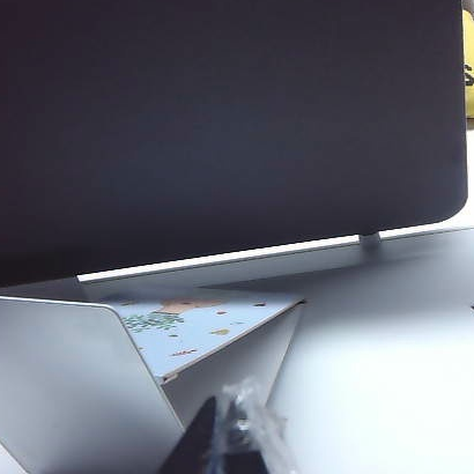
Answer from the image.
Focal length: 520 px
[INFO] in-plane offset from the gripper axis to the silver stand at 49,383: 13.9 cm to the left / 19.9 cm down
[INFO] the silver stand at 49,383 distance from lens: 34.0 cm
